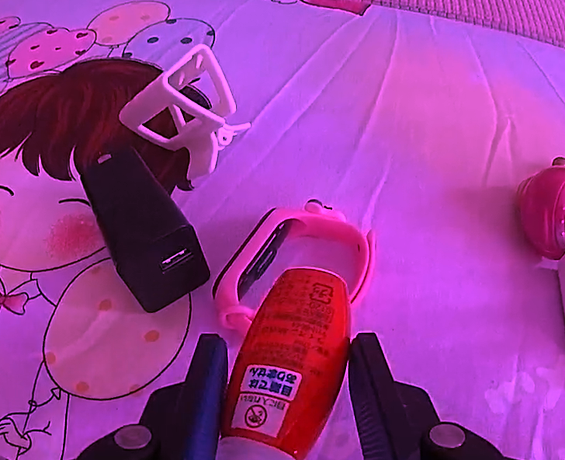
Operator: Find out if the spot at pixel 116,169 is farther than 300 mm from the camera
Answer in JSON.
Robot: {"estimate": false}
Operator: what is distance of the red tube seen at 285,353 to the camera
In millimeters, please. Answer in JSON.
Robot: {"estimate_mm": 112}
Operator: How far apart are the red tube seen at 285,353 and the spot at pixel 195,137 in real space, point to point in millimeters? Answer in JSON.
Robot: {"estimate_mm": 129}
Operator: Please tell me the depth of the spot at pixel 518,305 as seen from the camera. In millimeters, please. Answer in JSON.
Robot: {"estimate_mm": 186}
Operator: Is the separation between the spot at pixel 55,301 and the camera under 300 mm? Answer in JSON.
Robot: {"estimate": true}
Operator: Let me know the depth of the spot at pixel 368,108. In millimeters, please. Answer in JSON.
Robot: {"estimate_mm": 247}
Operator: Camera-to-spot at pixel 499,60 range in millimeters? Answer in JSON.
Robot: {"estimate_mm": 280}
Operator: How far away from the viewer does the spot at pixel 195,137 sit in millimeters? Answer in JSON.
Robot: {"estimate_mm": 211}
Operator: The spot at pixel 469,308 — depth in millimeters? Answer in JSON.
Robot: {"estimate_mm": 186}
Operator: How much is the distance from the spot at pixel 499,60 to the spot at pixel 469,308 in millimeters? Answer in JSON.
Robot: {"estimate_mm": 184}
